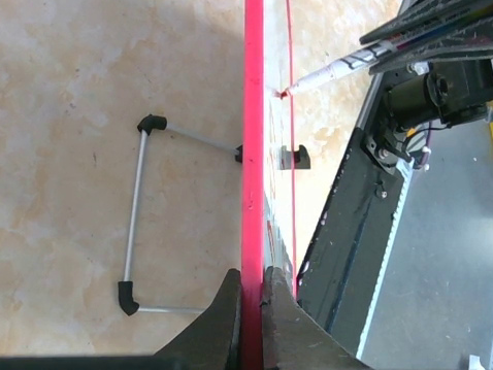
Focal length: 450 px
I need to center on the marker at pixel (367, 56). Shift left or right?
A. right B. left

A

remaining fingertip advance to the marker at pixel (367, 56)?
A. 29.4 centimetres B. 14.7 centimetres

B

